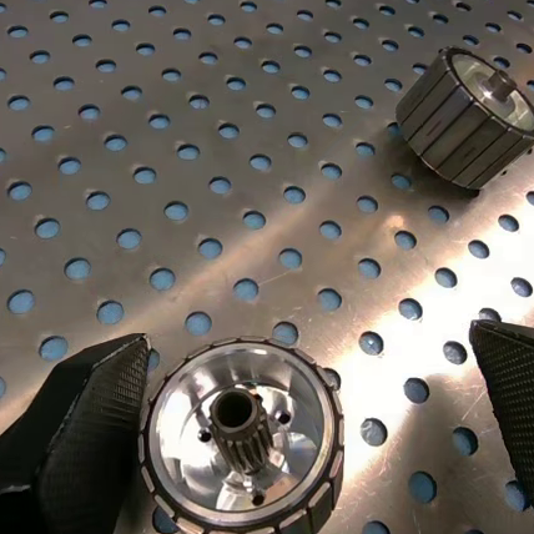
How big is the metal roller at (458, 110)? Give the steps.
Physical size ≈ 3.5 cm
Endpoints: (425, 74), (507, 164)
Size in the image = √((507 - 425)² + (164 - 74)²) = 122 px
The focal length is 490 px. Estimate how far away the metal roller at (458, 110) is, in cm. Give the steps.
Depth = focal length × physical size / size in the image = 490 × 3.5 / 122 = 14.1 cm
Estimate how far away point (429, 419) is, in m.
0.114
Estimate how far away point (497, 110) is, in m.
0.139
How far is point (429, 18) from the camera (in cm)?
20.1
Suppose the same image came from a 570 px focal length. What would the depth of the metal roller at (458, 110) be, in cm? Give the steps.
Depth = focal length × physical size / size in the image = 570 × 3.5 / 122 = 16.4 cm
